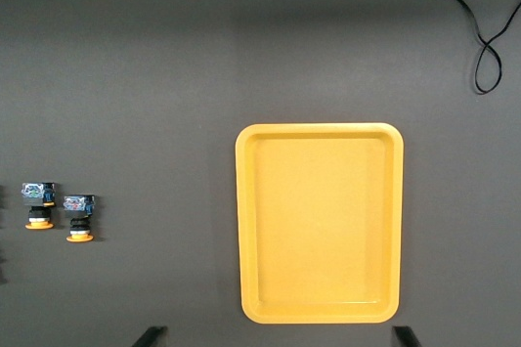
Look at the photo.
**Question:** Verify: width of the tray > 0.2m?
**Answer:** yes

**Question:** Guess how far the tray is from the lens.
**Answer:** 0.635m

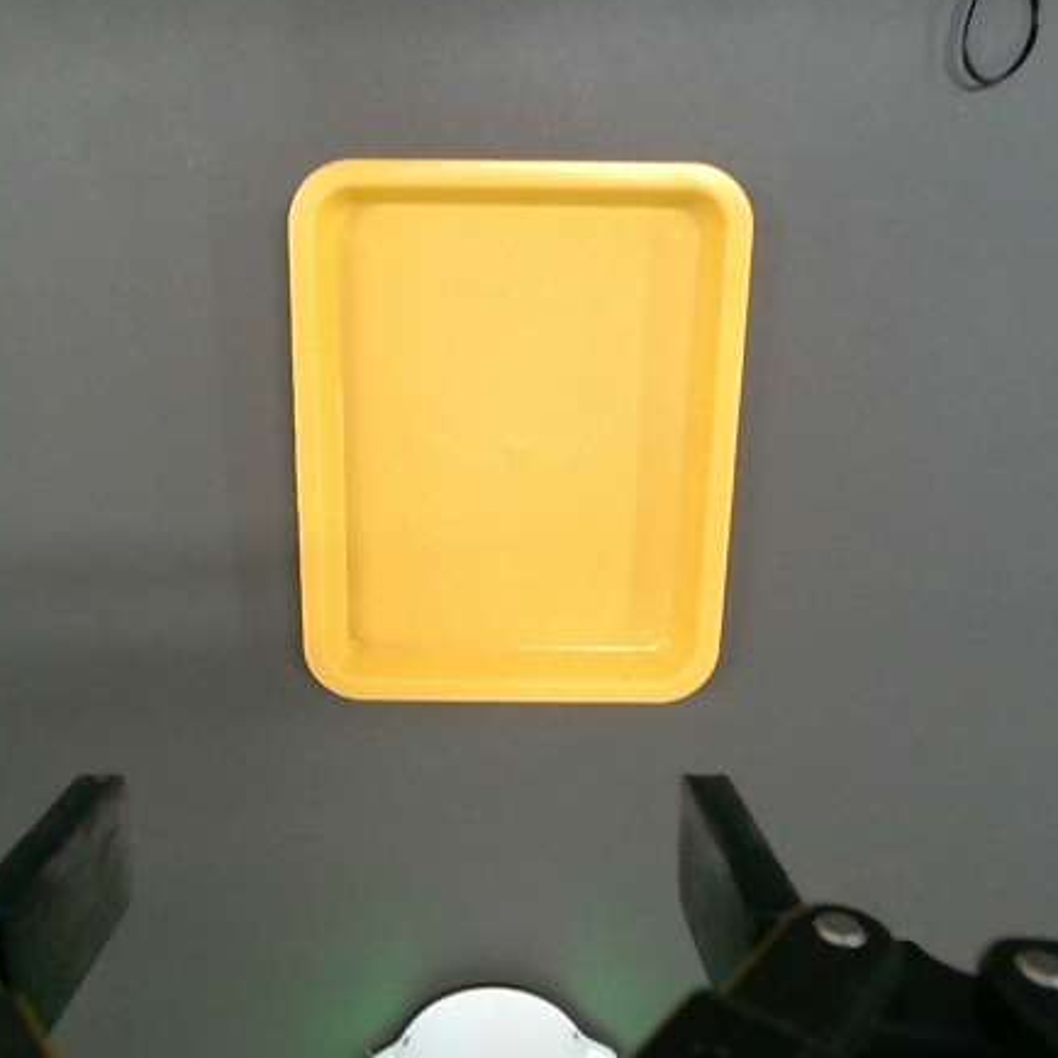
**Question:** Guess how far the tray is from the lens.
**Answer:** 0.580m

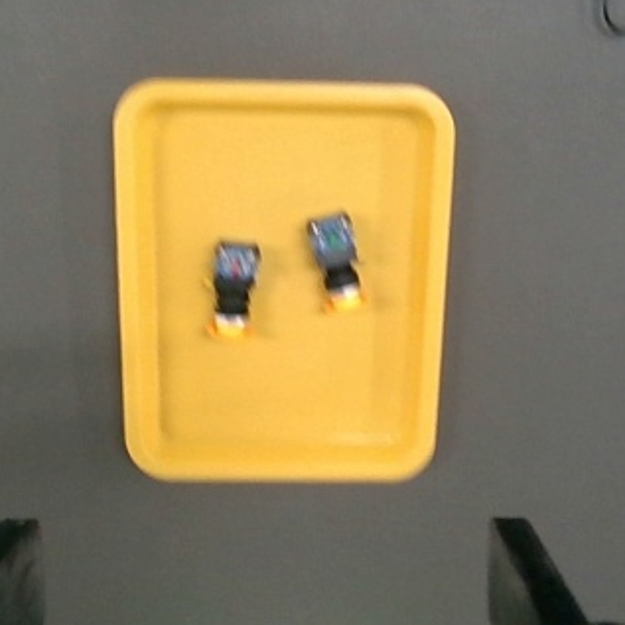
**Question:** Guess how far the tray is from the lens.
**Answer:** 0.678m

